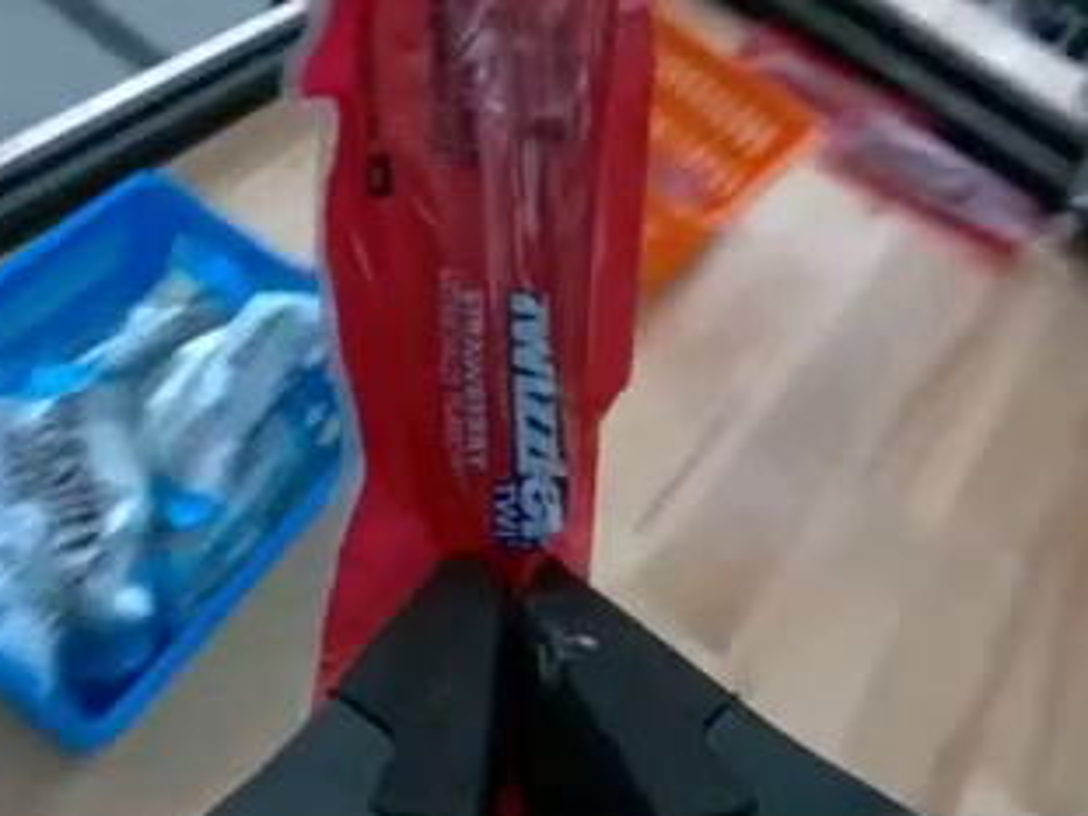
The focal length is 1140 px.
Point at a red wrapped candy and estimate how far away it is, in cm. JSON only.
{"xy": [467, 166], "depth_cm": 10.4}
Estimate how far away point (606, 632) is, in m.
0.09
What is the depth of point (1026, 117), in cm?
62.5
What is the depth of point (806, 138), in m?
0.47
